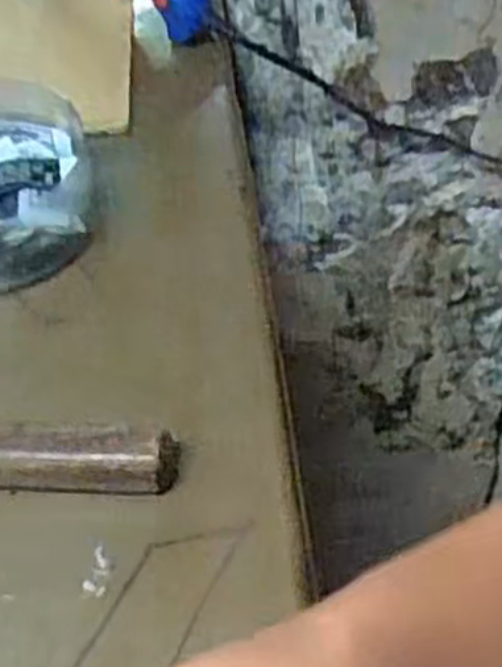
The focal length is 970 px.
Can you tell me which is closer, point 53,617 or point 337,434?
point 53,617

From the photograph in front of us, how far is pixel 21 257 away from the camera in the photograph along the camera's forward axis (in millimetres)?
418

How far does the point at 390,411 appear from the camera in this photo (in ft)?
2.609

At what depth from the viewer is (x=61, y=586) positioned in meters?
0.324

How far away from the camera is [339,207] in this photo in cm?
62.5

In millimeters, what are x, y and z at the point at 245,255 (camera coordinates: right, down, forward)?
(-2, -34, 434)

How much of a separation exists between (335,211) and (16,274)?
0.868 ft

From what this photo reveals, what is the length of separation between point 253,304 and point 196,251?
44 mm

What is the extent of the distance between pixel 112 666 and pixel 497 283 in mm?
462

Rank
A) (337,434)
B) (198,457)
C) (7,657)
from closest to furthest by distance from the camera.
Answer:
1. (7,657)
2. (198,457)
3. (337,434)

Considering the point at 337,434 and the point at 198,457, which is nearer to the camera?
the point at 198,457

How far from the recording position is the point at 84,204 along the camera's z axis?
443 mm

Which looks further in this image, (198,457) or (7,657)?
(198,457)

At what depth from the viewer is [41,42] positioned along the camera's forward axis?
0.575m

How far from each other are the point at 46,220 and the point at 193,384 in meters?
0.102

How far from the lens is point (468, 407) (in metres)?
0.794

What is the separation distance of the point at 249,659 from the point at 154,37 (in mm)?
389

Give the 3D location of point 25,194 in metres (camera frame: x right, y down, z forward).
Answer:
(-0.099, -0.060, 0.432)

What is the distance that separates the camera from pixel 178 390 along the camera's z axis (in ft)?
1.261

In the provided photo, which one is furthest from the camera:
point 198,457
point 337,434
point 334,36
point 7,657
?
point 337,434

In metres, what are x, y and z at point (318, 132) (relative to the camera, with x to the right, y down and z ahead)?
(0.040, -0.119, 0.592)

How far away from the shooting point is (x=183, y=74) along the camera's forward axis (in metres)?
0.535

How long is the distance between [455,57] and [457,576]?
1.178ft
